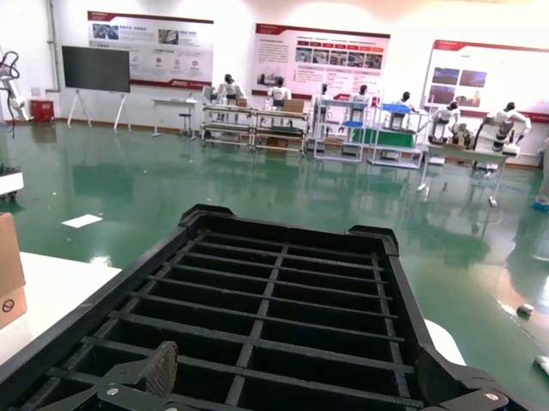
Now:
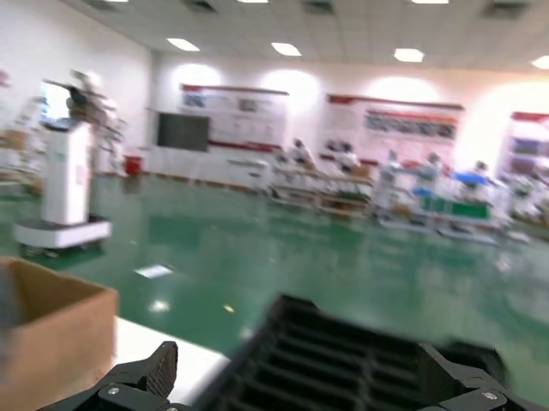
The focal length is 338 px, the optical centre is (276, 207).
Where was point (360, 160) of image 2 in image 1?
[293, 94]
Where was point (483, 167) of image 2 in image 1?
[408, 97]
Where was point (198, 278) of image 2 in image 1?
[133, 224]
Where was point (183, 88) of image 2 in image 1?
[91, 17]
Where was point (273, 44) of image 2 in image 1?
out of view
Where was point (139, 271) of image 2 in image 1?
[67, 222]
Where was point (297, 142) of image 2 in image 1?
[227, 77]
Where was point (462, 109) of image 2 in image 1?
[389, 38]
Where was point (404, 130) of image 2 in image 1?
[334, 61]
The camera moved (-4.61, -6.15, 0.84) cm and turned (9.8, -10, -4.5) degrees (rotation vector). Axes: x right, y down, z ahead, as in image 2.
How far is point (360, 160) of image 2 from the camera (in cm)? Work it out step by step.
Match in image 1: (293, 94)
Lens distortion: small
Corrected for the turn = (293, 94) rotated by (-9.8, 10, 4.5) degrees = (358, 157)
Parallax in y = 157 - 160 = -3 px, too small to triangulate
Depth ~ 636.4 cm
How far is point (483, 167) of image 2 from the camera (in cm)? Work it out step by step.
Match in image 1: (408, 97)
Lens distortion: small
Corrected for the turn = (408, 97) rotated by (-9.8, 10, 4.5) degrees = (481, 165)
Parallax in x = 481 - 483 = -2 px, too small to triangulate
Depth ~ 579.1 cm
